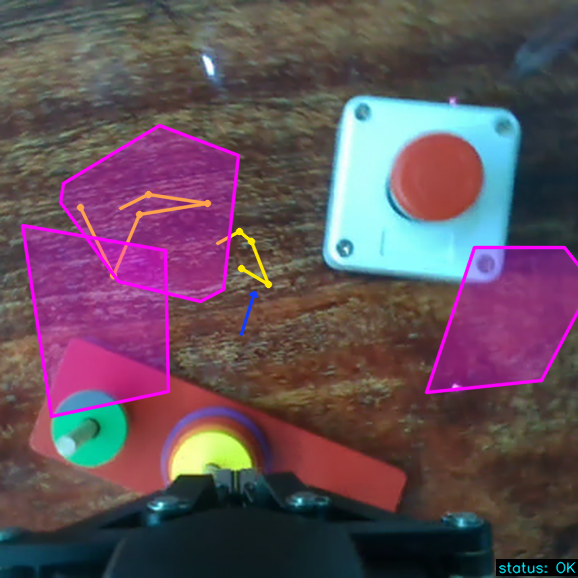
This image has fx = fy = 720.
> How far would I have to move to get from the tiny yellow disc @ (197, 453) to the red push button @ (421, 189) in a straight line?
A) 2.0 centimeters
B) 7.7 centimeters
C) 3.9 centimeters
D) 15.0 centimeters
D)
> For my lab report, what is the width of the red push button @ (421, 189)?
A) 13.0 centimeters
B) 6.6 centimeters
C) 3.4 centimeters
C)
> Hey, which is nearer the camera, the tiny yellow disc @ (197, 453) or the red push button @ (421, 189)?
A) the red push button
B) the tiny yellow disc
A)
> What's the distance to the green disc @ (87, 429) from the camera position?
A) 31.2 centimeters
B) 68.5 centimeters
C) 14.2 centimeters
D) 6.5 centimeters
A)
